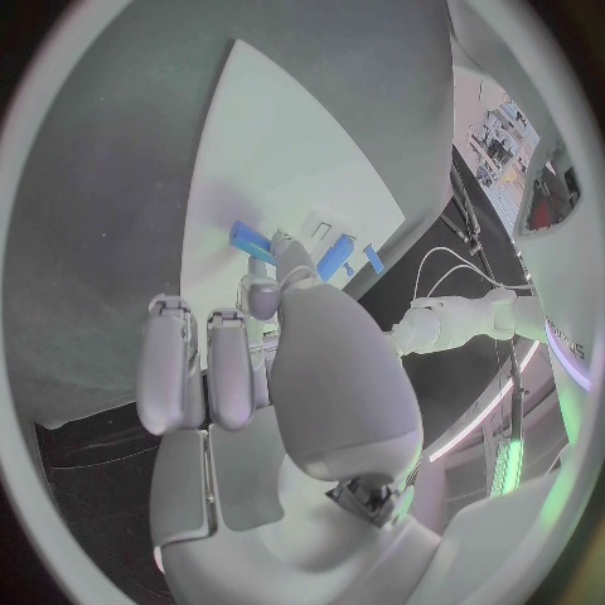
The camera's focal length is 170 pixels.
1. Along the camera's viewing axis, how much farther is the board at 315,140 than the surface at 194,132? Answer in a sentence.
The board at 315,140 sits 3.7 cm further back.
2. Along the camera's viewing axis, how much farther is the surface at 231,213 than the surface at 174,149? Answer in a sentence.
The surface at 231,213 sits 4.9 cm further back.
3. I want to know how far the surface at 172,243 is from the camera. Answer in a sentence.
It's roughly 10.1 cm from the lens.
